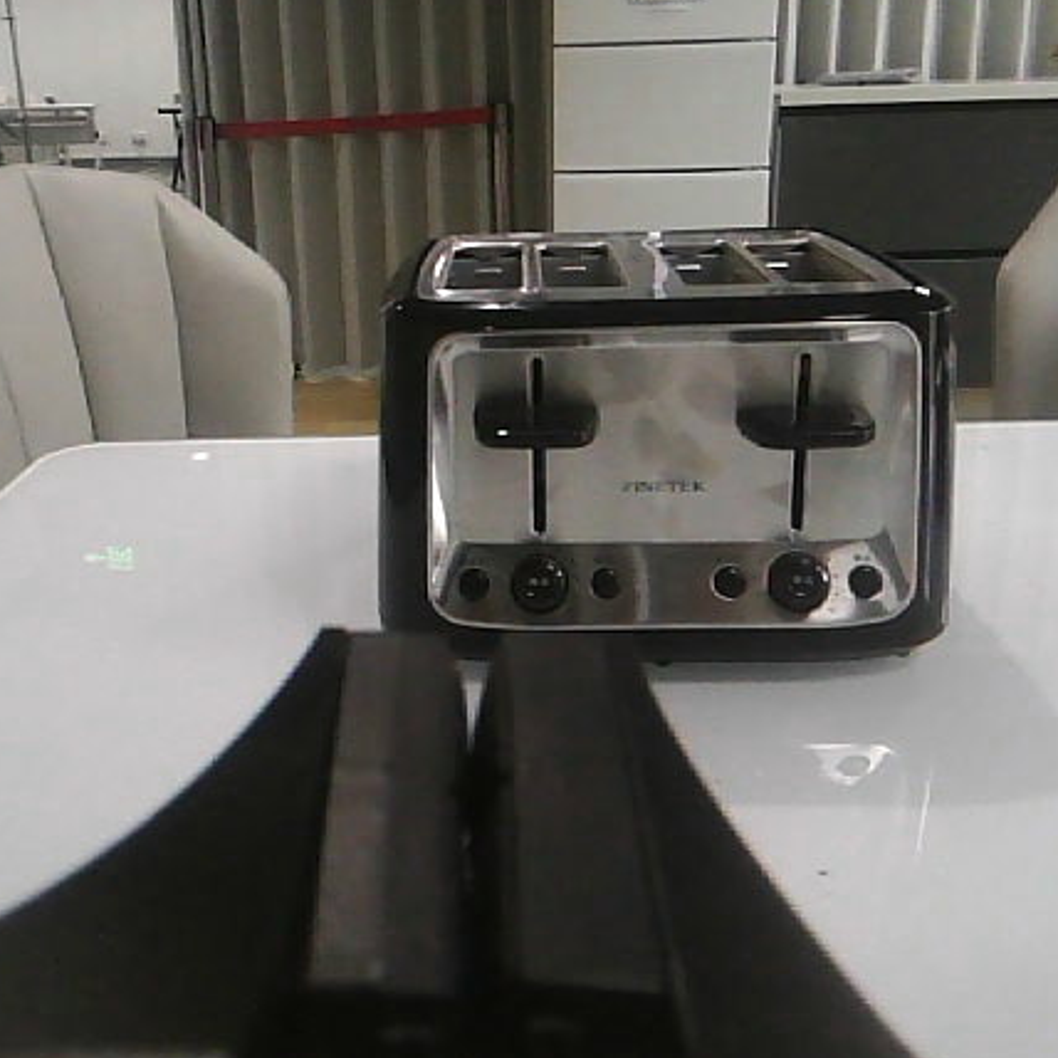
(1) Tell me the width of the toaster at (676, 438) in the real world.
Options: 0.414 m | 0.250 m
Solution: 0.250 m
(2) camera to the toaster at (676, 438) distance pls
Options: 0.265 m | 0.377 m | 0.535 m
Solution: 0.535 m
